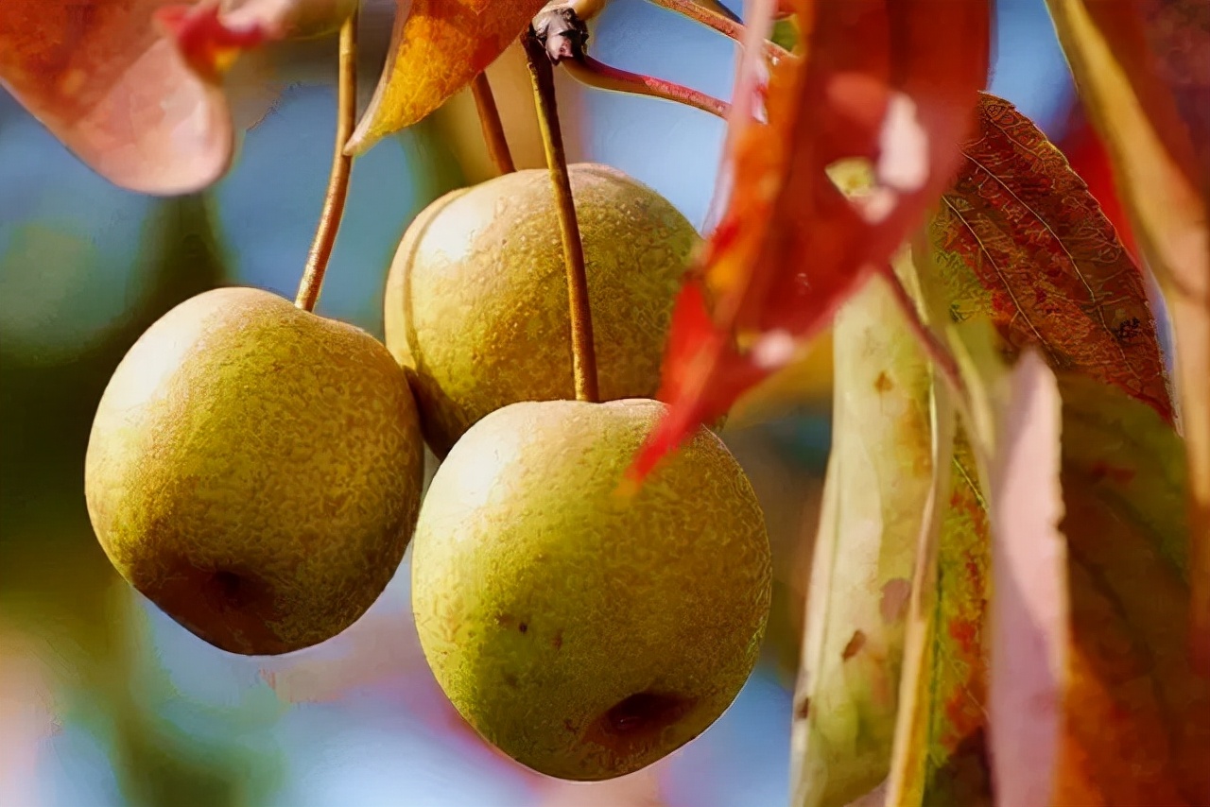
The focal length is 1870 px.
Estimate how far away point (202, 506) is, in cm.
16.2
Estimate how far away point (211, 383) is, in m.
0.17
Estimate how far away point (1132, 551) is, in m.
0.12
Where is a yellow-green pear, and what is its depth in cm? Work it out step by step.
Position in the image: (590, 585)
Opposite edges: (521, 403), (651, 759)
Apparent span = sqrt((651 - 521)^2 + (759 - 403)^2) = 379 px
Actual span: about 3.1 cm
Distance = focal length * actual span / apparent span = 1870 * 3.1 / 379 = 15.3 cm
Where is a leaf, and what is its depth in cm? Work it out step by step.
Position in the image: (1044, 260)
Opposite edges: (966, 145), (1169, 418)
Apparent span = sqrt((1169 - 966)^2 + (418 - 145)^2) = 340 px
Actual span: about 2.7 cm
Distance = focal length * actual span / apparent span = 1870 * 2.7 / 340 = 14.8 cm
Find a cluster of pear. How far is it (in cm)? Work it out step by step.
Position in the image: (506, 508)
Opposite edges: (113, 383), (768, 571)
Apparent span = sqrt((768 - 113)^2 + (571 - 383)^2) = 681 px
Actual span: about 5.9 cm
Distance = focal length * actual span / apparent span = 1870 * 5.9 / 681 = 16.2 cm
